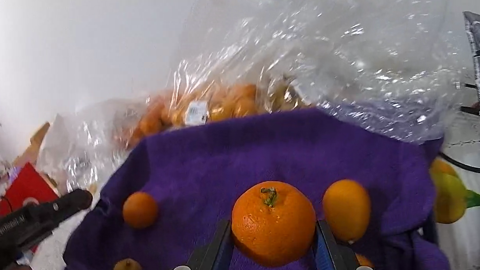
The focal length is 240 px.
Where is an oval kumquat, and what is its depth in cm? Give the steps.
Pixel: (347, 210)
Opposite edges: (323, 215), (371, 207)
Span in the image = sqrt((371 - 323)**2 + (215 - 207)**2) = 49 px
Real span ~ 3.1 cm
Depth = focal length * real span / span in the image = 240 * 3.1 / 49 = 15.2 cm
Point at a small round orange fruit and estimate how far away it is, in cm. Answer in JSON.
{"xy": [140, 210], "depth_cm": 21.3}
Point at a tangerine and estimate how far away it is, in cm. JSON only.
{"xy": [273, 223], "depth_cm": 10.2}
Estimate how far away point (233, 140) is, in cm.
26.3
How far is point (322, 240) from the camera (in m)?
0.10
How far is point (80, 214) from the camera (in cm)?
30.0
